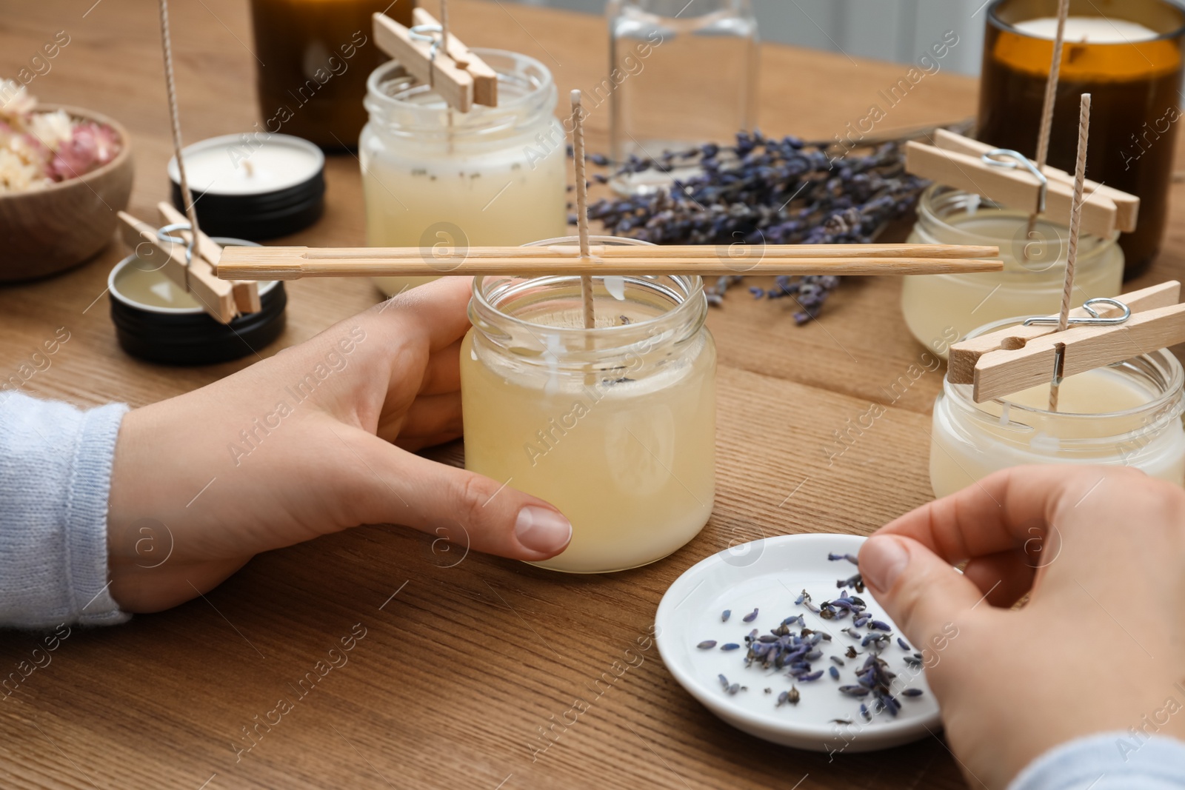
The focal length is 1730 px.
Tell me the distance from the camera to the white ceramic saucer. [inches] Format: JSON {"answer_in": 17.6}
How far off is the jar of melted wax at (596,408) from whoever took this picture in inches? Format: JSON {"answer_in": 17.3}
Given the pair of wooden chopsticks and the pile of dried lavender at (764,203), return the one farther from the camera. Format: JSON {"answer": "pile of dried lavender"}
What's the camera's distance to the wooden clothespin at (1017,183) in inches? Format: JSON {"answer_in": 20.6}
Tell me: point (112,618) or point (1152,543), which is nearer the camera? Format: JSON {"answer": "point (1152,543)"}
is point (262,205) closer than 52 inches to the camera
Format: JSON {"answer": true}
